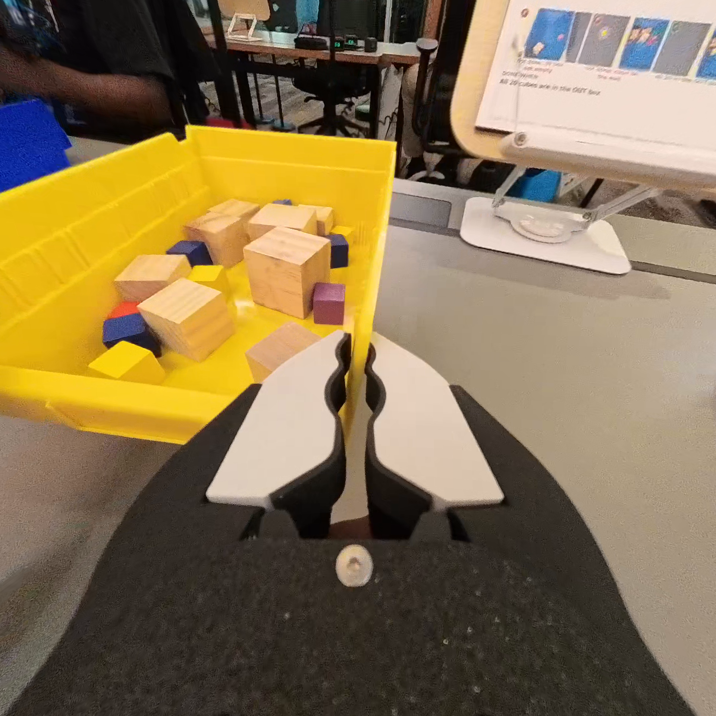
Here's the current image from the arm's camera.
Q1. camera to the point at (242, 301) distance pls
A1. 26.1 cm

